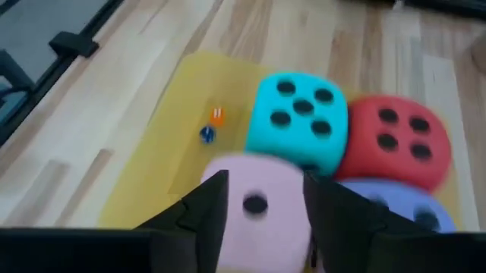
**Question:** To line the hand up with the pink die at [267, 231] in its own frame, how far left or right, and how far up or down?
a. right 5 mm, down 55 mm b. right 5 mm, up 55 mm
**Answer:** a. right 5 mm, down 55 mm

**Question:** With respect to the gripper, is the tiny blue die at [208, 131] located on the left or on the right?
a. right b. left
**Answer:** b. left

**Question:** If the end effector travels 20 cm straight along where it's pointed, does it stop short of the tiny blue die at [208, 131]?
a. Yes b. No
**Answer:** b. No

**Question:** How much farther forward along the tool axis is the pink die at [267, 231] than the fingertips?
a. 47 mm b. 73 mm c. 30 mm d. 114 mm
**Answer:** c. 30 mm

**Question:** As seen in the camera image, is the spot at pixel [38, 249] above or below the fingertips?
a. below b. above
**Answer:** a. below

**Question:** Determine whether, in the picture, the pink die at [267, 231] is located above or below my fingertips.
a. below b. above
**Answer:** a. below

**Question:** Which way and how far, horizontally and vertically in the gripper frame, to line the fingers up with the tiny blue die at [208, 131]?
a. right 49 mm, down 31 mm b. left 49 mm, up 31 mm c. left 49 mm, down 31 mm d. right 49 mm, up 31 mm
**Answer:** c. left 49 mm, down 31 mm

